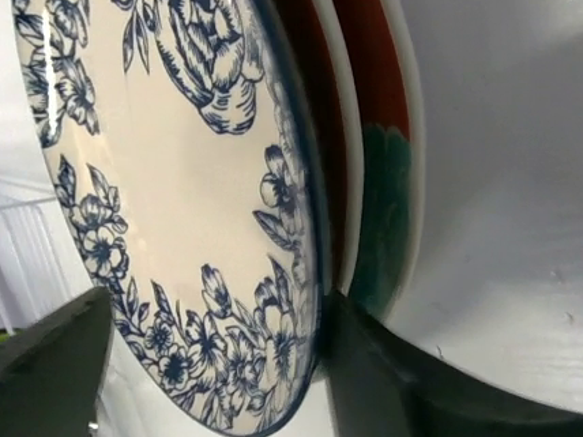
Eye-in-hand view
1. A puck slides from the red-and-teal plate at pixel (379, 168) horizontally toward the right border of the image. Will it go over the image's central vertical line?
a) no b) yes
a
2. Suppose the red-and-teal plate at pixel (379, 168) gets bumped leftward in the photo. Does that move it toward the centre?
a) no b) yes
b
